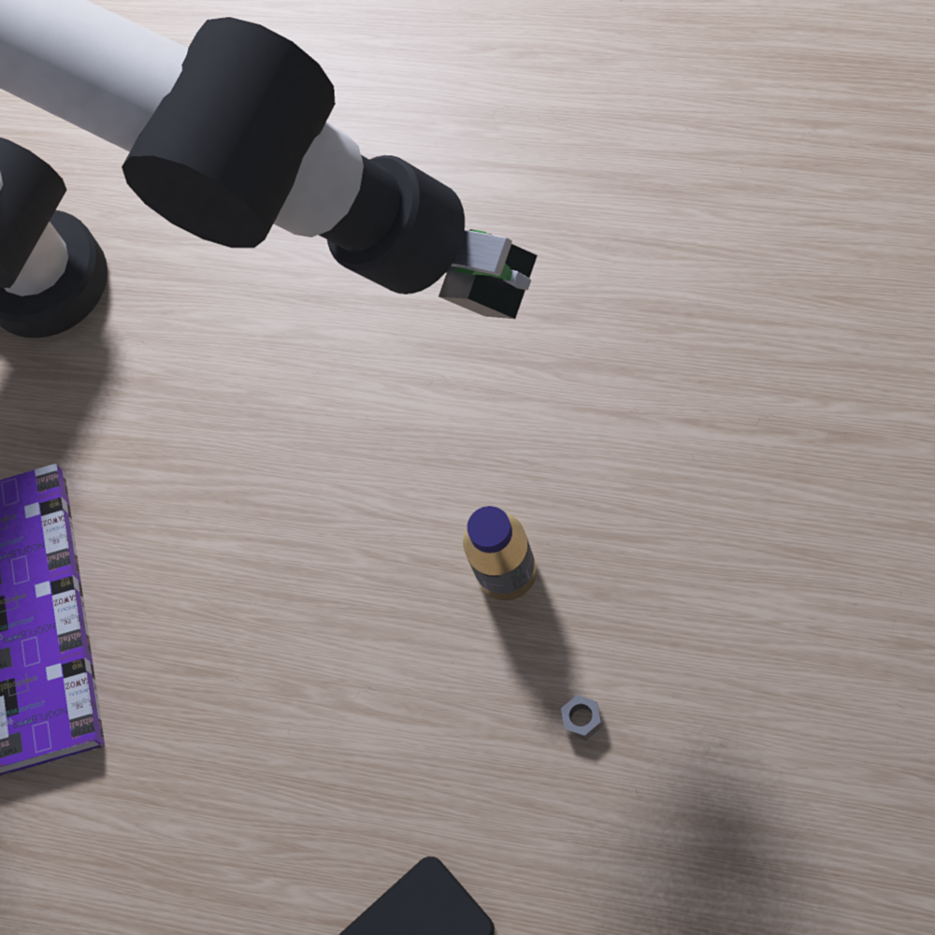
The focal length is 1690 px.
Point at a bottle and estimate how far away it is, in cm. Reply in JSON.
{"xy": [499, 553], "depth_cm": 116.8}
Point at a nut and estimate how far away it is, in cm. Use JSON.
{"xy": [576, 706], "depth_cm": 118.3}
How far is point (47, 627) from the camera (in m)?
1.263
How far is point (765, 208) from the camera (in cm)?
133.0
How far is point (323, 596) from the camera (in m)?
1.258
